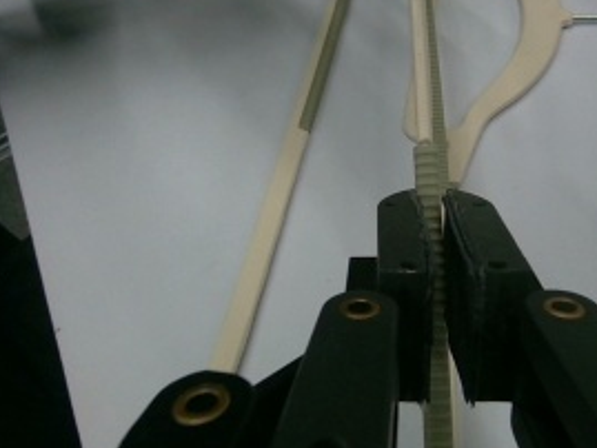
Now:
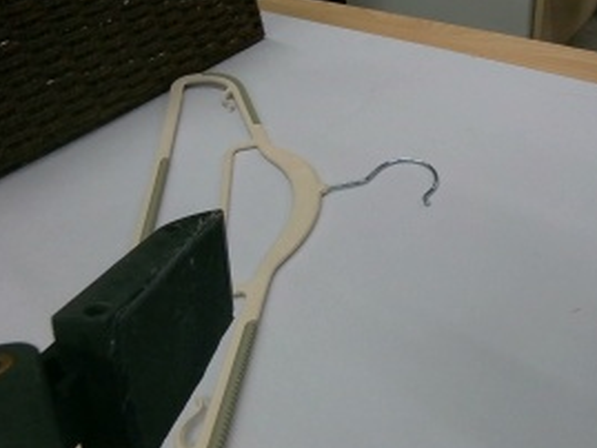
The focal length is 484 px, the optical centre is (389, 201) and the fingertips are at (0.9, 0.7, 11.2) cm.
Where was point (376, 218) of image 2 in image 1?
out of view
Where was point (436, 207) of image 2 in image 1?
out of view
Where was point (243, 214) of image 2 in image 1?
[453, 33]
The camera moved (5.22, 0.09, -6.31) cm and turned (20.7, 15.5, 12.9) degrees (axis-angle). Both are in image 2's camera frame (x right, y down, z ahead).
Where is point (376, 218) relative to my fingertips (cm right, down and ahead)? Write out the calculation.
In image 1: out of view, so can't triangulate
Estimated depth: about 31.1 cm
Right of the camera = (x - centre x) * depth / focal length = (376 - 389) * 31.1 / 484 = -0.8 cm
Down from the camera = (y - centre y) * depth / focal length = (218 - 201) * 31.1 / 484 = 1.1 cm
Offset = (right, down, depth) - fingertips = (-0.8, 1.1, 31.1) - (0.9, 0.7, 11.2) = (-1.7, 0.4, 19.9) cm
Would the fingertips close on that exact spot? no
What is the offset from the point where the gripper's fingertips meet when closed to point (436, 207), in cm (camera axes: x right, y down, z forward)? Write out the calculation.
In image 1: out of view, so can't triangulate
Estimated depth: about 31.3 cm
Right of the camera = (x - centre x) * depth / focal length = (436 - 389) * 31.3 / 484 = 3.0 cm
Down from the camera = (y - centre y) * depth / focal length = (207 - 201) * 31.3 / 484 = 0.4 cm
Offset = (right, down, depth) - fingertips = (3.0, 0.4, 31.3) - (0.9, 0.7, 11.2) = (2.1, -0.3, 20.1) cm
Would the fingertips close on that exact spot? no
